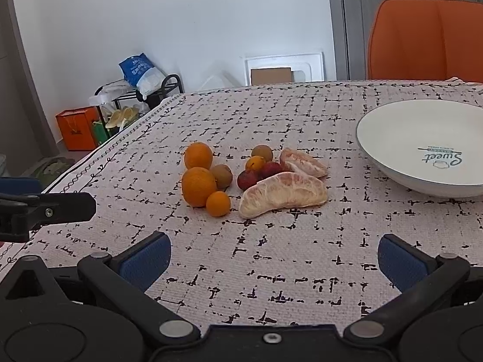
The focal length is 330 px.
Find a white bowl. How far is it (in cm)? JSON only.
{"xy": [441, 148], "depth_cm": 35.4}
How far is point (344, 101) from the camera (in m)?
0.522
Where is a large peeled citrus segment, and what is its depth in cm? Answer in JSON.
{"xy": [283, 189], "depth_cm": 31.5}
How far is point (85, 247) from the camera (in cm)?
28.9
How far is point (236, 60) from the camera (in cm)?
190.4
